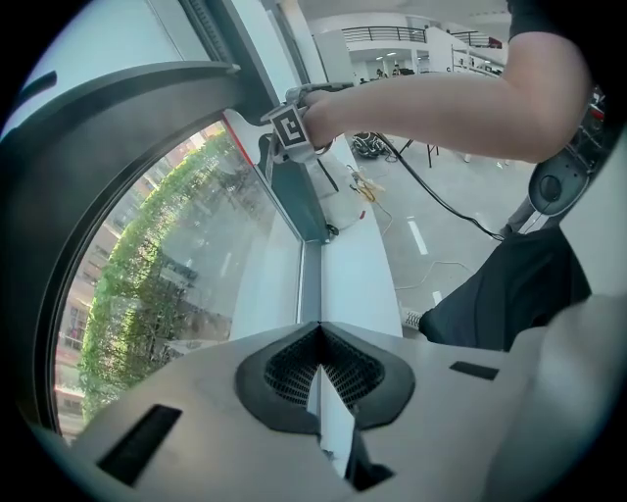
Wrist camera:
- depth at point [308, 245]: 69.6 centimetres
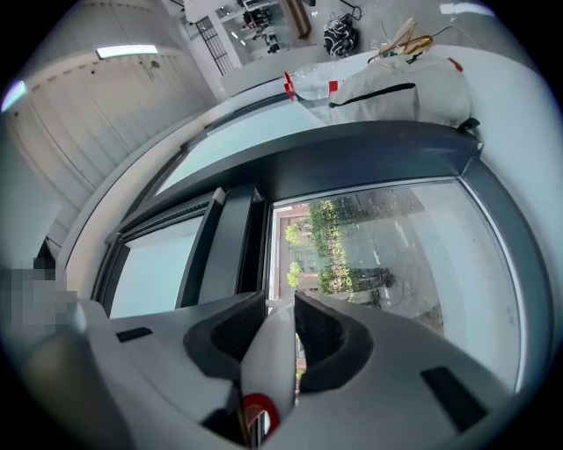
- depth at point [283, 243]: 28.5 centimetres
